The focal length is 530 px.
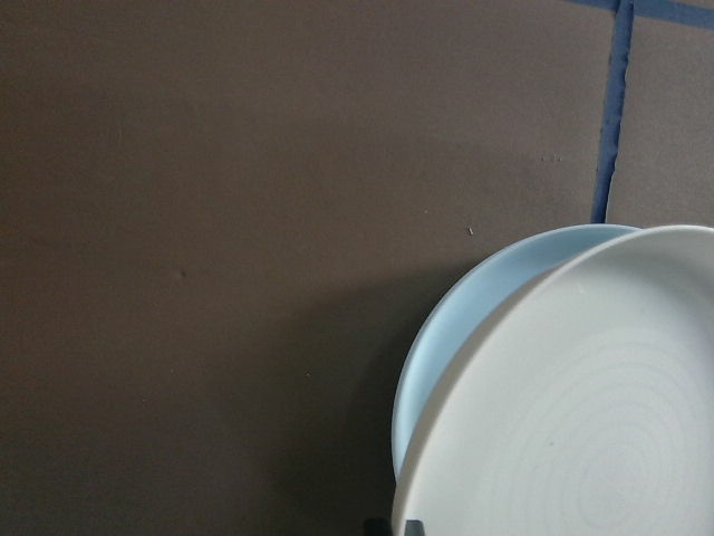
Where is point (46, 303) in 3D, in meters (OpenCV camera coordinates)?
(-0.139, 0.011, 0.234)

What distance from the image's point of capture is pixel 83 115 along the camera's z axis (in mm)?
234

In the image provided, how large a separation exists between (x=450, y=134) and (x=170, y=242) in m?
0.141

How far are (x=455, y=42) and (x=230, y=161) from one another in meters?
0.121

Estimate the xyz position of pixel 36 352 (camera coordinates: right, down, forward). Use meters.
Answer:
(-0.143, 0.033, 0.234)

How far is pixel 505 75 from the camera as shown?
25.4 cm

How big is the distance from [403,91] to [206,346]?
15.1cm

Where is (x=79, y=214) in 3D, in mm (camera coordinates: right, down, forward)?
(-124, -28, 235)

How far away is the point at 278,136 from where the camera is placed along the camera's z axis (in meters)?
0.243

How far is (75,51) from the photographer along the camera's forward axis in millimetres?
233

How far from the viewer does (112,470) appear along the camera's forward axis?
0.784 ft

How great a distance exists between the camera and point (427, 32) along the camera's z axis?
25.0 centimetres

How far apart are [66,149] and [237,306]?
10.3 centimetres

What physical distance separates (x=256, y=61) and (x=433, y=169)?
3.78 inches

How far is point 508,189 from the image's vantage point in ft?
0.836

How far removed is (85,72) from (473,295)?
19.9 centimetres

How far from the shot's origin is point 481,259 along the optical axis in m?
0.254

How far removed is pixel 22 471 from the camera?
23.5 centimetres
